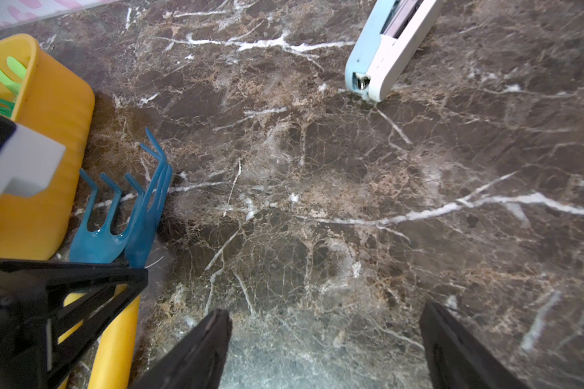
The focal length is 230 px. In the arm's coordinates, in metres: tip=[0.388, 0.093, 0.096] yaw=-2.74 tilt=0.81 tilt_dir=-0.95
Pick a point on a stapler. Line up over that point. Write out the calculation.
Stapler: pixel (403, 16)
Where the gripper would land: (350, 303)
Error right in the picture ≈ 0.056 m
Error up in the picture ≈ 0.217 m
Picture right, in the arm's axes = (cos(yaw), sin(yaw)) = (cos(-2.74), sin(-2.74)) = (-0.920, -0.391)
Picture up, in the arm's axes = (-sin(yaw), cos(yaw)) = (0.391, -0.920)
Move = error right × picture right + error up × picture up = 0.056 × (-0.920, -0.391) + 0.217 × (0.391, -0.920) = (0.033, -0.222) m
Target = tip + move = (0.388, 0.093) + (0.033, -0.222) = (0.421, -0.129) m
Distance to move = √(0.033² + (-0.222)²) = 0.224 m
Lined up to begin with (within 0.02 m)? 0.224 ≥ 0.02, so no
